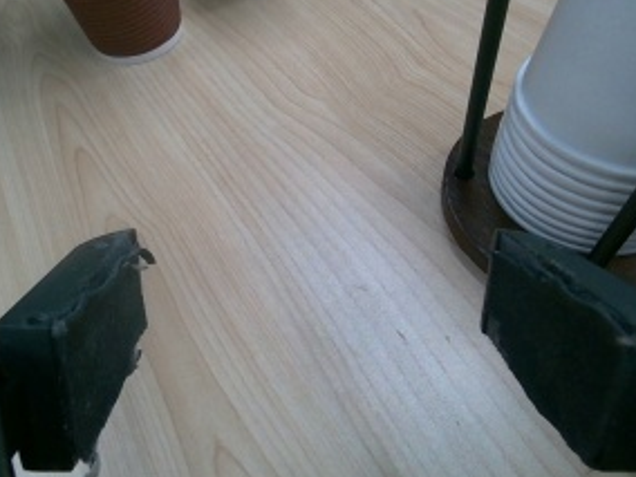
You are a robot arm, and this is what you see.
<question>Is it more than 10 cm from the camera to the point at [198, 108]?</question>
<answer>Yes</answer>
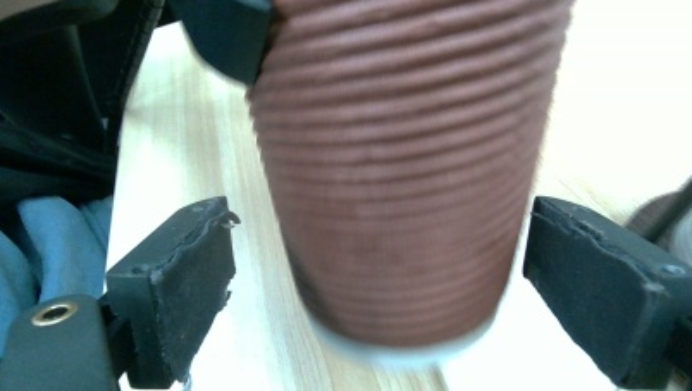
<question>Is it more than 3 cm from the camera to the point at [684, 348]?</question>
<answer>Yes</answer>
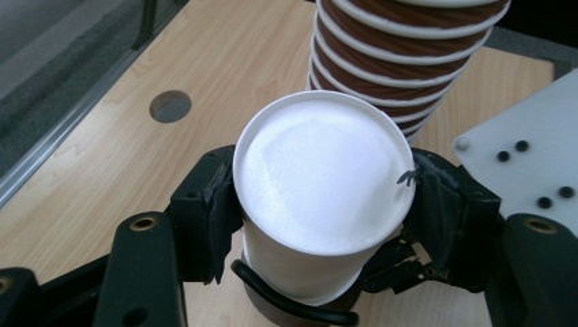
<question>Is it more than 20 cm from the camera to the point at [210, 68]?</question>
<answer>Yes</answer>
